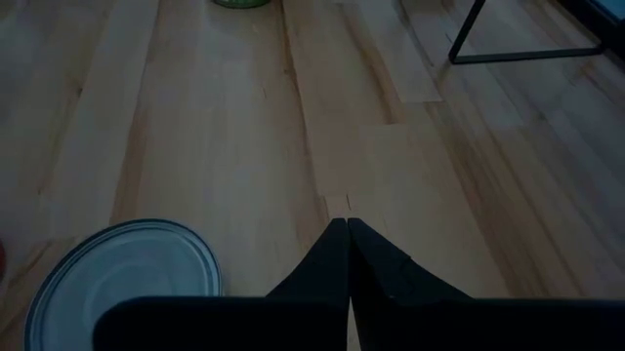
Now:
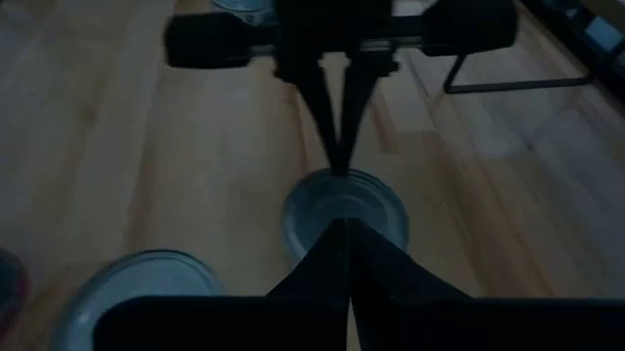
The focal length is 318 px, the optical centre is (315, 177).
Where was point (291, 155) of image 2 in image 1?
[290, 126]
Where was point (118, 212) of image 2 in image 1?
[105, 184]
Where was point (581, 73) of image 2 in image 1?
[593, 43]
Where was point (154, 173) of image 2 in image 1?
[144, 144]
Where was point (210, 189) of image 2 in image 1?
[204, 161]
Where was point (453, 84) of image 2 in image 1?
[459, 54]
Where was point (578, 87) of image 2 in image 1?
[590, 57]
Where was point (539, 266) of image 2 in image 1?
[555, 239]
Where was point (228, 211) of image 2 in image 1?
[223, 183]
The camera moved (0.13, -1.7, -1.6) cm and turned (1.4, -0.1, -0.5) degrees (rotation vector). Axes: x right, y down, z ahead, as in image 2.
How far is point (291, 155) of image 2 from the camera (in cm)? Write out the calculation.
In image 1: (290, 126)
Lens distortion: small
With the camera's turn undone = (290, 126) rotated by (-1.4, 0.1, 0.5) degrees = (291, 134)
Shift in y = 134 - 155 = -21 px
Pixels from centre = 134 - 177 = -43 px
Depth = (focal length · move down - pixels from centre · move ahead) / shift = (318 · (-1.7) - (-43) · (-1.6)) / (-21) = (-540.6 - 68.8) / (-21) = -609.4 / (-21) = 29.0 cm
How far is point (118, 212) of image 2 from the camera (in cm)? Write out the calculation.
In image 1: (105, 184)
Lens distortion: small
With the camera's turn undone = (105, 184) rotated by (-1.4, 0.1, 0.5) degrees = (106, 190)
Shift in y = 190 - 212 = -22 px
Pixels from centre = 190 - 177 = 13 px
Depth = (focal length · move down - pixels from centre · move ahead) / shift = (318 · (-1.7) - 13 · (-1.6)) / (-22) = (-540.6 - (-20.8)) / (-22) = -519.8 / (-22) = 23.6 cm
